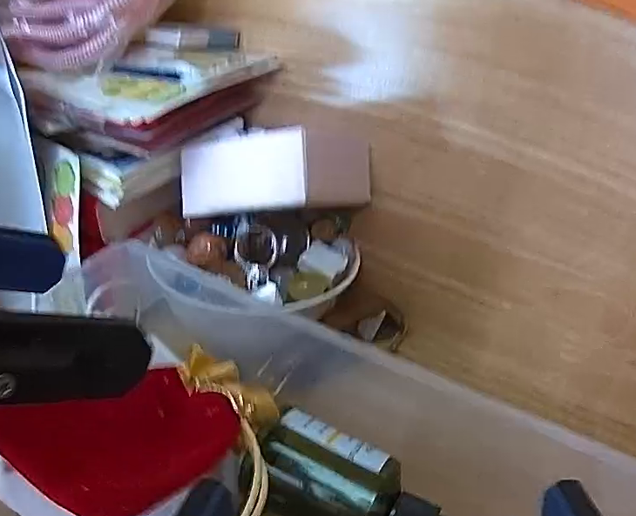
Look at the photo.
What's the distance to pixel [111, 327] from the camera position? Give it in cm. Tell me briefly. Depth: 11.2 cm.
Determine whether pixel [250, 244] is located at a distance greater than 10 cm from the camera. Yes.
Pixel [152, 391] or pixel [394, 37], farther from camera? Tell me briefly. Pixel [394, 37] lies farther out.
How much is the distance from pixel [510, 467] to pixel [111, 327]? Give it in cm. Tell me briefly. My estimate is 14.4 cm.
